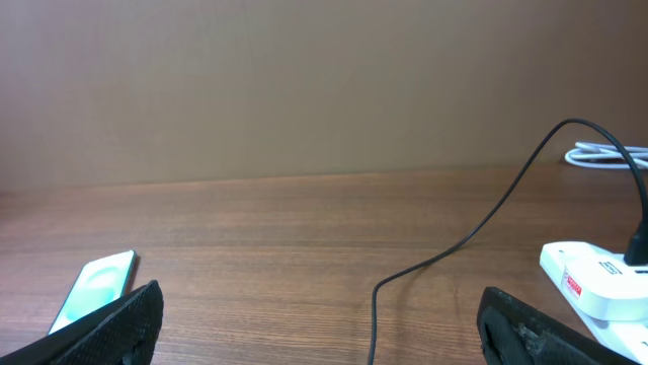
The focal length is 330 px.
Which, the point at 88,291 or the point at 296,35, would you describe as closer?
the point at 88,291

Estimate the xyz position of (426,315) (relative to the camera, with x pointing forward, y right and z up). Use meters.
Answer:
(0.310, 0.100, -0.127)

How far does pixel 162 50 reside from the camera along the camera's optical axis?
581 millimetres

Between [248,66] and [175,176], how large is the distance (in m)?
0.294

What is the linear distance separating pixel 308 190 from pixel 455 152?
27.0cm

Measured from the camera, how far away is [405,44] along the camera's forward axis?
1.707ft

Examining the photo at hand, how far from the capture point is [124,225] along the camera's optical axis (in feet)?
1.809

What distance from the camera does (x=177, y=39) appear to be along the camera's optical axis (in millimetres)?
569

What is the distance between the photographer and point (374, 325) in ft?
1.003

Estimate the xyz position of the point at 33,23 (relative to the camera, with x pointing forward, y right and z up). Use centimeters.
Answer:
(59.2, -52.1, 28.6)

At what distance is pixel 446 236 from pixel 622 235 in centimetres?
19.3

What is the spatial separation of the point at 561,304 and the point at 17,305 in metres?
0.601

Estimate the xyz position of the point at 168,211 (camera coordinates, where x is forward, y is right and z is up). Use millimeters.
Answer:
(578, -269, -53)

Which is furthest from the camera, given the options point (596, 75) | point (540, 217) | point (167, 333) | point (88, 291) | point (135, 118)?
point (135, 118)

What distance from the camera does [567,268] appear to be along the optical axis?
1.007 ft

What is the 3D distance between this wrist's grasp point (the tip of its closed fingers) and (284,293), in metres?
0.282

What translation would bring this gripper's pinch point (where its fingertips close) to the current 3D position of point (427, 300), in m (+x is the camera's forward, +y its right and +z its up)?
(0.231, 0.107, -0.084)

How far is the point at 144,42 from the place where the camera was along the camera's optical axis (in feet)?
1.900

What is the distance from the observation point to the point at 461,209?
46.7 centimetres

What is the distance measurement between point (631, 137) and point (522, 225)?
0.974ft

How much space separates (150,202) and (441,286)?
21.16 inches

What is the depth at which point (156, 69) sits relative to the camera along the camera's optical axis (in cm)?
59.9

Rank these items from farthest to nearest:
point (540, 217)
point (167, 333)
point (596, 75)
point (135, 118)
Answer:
point (135, 118), point (596, 75), point (540, 217), point (167, 333)

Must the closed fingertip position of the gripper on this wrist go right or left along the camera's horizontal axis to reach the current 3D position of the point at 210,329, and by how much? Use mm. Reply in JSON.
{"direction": "left", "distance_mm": 111}

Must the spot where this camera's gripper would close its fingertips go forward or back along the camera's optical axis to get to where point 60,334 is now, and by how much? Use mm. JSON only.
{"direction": "back", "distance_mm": 31}

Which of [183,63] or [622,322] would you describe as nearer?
[622,322]

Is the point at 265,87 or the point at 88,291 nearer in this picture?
the point at 88,291
